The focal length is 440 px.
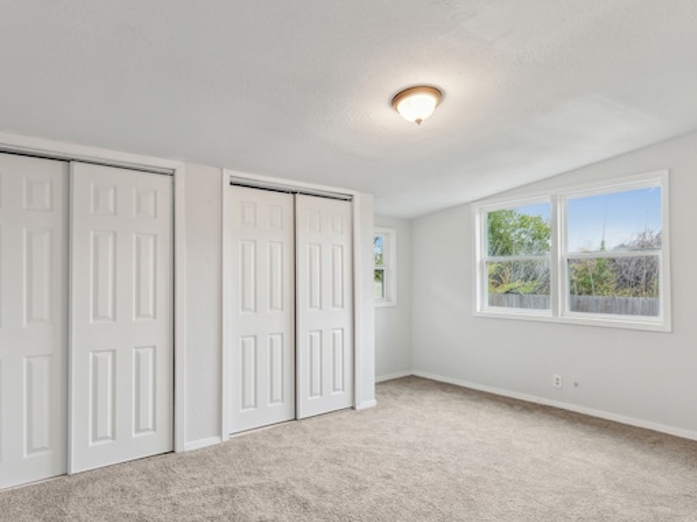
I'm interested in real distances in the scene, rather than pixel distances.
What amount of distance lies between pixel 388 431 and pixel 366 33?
114 inches

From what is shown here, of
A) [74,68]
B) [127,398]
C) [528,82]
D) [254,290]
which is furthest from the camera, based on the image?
[254,290]

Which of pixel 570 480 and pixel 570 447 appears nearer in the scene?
pixel 570 480

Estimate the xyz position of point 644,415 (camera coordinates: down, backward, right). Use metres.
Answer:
(1.29, -3.62, 2.48)

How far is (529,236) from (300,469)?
3.24 m

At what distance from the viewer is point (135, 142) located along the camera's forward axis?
2.90m

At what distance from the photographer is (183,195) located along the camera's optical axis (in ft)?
10.8

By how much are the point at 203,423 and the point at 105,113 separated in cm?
220

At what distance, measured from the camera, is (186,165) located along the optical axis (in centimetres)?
331

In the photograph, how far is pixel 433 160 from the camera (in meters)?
3.67

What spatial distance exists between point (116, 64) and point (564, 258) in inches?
156

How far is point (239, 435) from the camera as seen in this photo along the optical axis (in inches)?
137

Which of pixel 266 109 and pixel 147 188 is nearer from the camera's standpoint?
pixel 266 109

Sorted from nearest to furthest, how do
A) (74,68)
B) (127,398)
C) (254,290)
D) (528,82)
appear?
(74,68) → (528,82) → (127,398) → (254,290)

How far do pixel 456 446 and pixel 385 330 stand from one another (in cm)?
234

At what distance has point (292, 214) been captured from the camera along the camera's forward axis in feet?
12.9

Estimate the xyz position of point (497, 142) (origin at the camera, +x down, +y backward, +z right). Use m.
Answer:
(-0.90, -3.37, 1.13)

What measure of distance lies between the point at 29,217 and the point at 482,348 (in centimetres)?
422

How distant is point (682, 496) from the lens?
2.42m

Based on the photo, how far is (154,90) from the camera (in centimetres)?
233

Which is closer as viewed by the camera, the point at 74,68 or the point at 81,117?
the point at 74,68

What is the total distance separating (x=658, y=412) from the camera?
3.55 metres

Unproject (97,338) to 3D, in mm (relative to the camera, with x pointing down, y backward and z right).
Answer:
(512, -2941, -1642)
